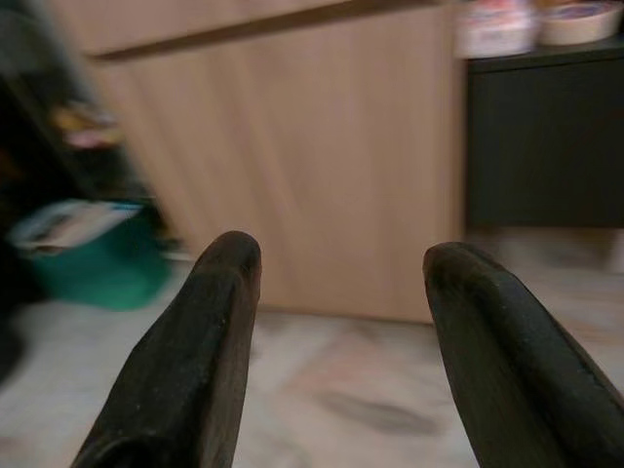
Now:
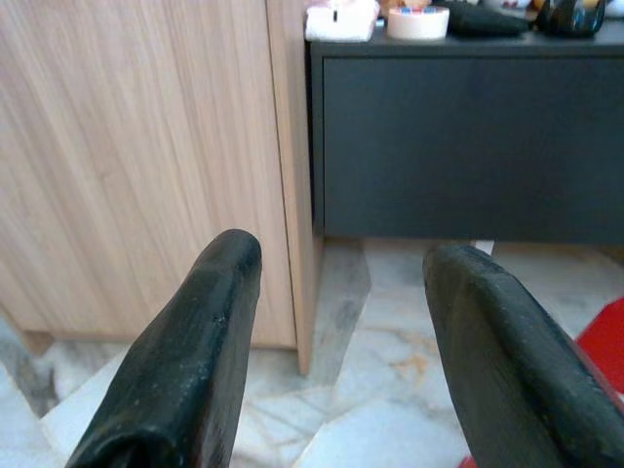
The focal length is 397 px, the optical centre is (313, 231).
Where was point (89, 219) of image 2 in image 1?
[282, 221]
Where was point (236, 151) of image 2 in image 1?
[407, 170]
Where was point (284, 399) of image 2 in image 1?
[432, 367]
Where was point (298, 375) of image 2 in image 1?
hidden
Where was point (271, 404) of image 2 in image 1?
[421, 370]
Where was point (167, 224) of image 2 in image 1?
[343, 225]
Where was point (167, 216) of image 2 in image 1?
[344, 219]
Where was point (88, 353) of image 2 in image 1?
[268, 317]
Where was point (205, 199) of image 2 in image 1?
[376, 206]
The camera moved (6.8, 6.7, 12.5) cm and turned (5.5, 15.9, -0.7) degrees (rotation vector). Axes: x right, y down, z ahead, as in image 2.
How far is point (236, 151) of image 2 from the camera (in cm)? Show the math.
Same point in image 1: (407, 170)
Lens distortion: small
Corrected for the turn = (407, 170) rotated by (-5.5, -15.9, 0.7) degrees = (295, 210)
Parallax in x = 295 - 236 = 59 px
Pixels from centre = 295 - 313 = -18 px
Depth = (focal length × move right - pixels from centre × move ahead) / parallax = (397 × 6.8 - (-18) × 12.5) / 59 = (2699.6 - (-225)) / 59 = 2924.6 / 59 = 49.6 cm
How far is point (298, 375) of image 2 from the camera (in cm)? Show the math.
Same point in image 1: hidden, so can't triangulate
Depth ≈ 76.8 cm
